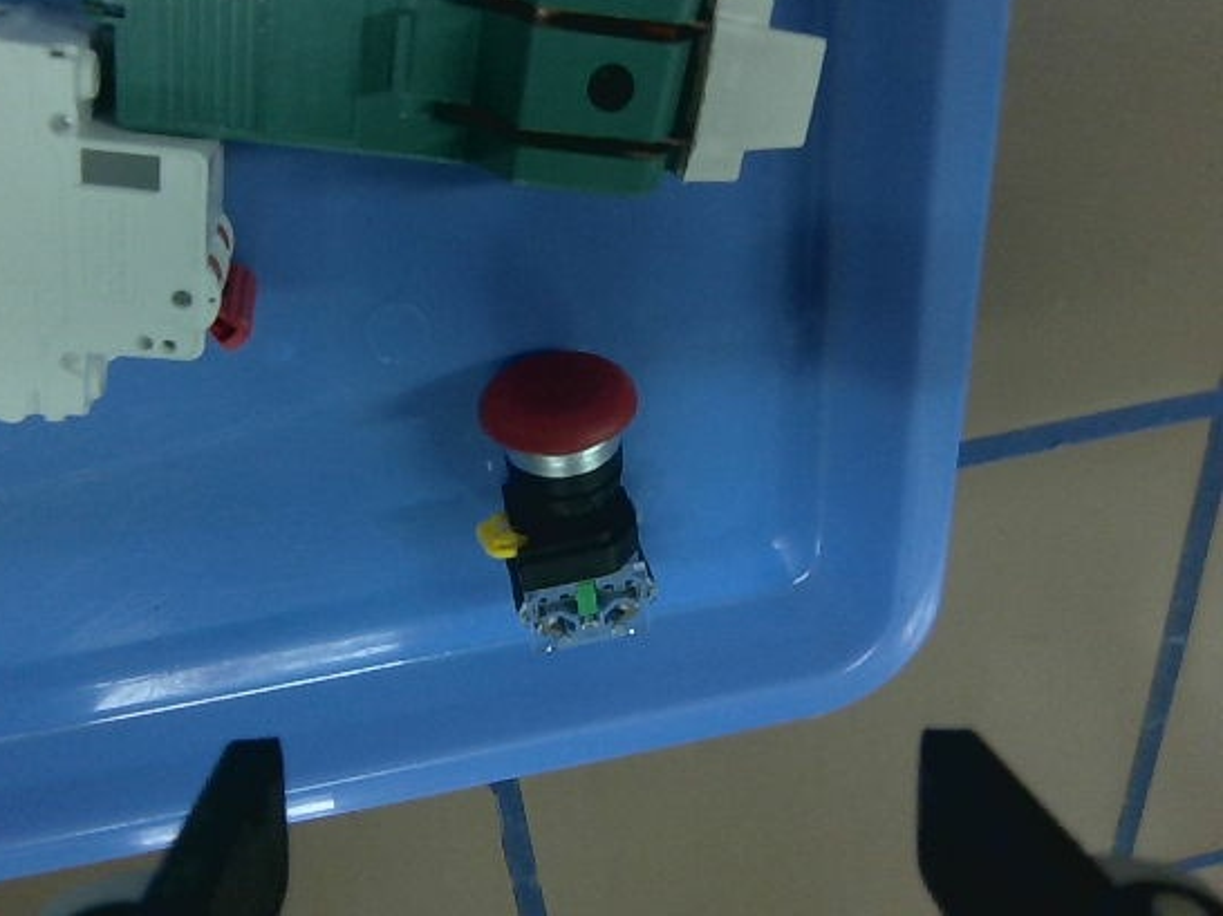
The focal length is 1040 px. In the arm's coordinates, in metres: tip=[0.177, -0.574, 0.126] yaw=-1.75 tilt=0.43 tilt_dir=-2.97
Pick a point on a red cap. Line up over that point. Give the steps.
Red cap: at (558, 402)
Spot straight below the gripper: (501, 432)
Gap right in the image: about 0.014 m
Gap up in the image: about 0.007 m
Image right, in the arm's axes = (cos(yaw), sin(yaw)) = (cos(-1.75), sin(-1.75)) = (-0.178, -0.984)
Image up, in the arm's axes = (-sin(yaw), cos(yaw)) = (0.984, -0.178)
Move = gap right * image right + gap up * image up = 0.014 * (-0.178, -0.984) + 0.007 * (0.984, -0.178) = (0.004, -0.015) m
New position = tip + move = (0.177, -0.574) + (0.004, -0.015) = (0.181, -0.589) m
Distance to move = sqrt(0.004^2 + (-0.015)^2) = 0.016 m
Already lined up (within 0.02 m)? 0.016 < 0.02, so yes
